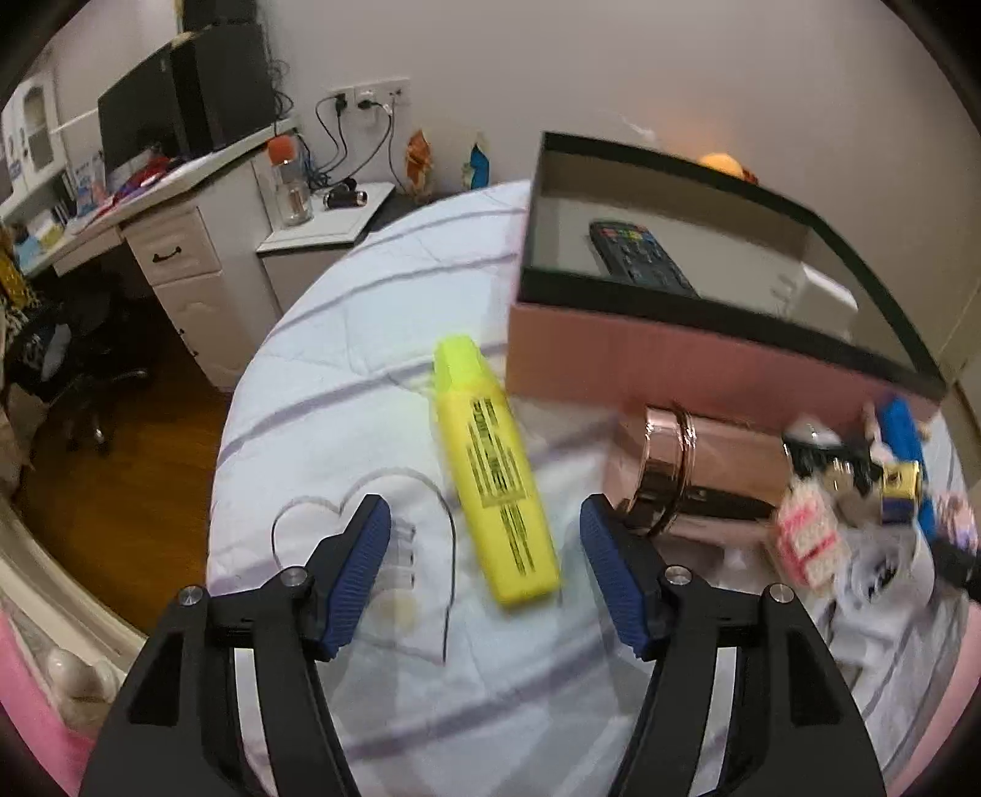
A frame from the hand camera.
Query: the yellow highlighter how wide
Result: I'd estimate 2.5 centimetres.
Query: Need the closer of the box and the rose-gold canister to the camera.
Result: The rose-gold canister.
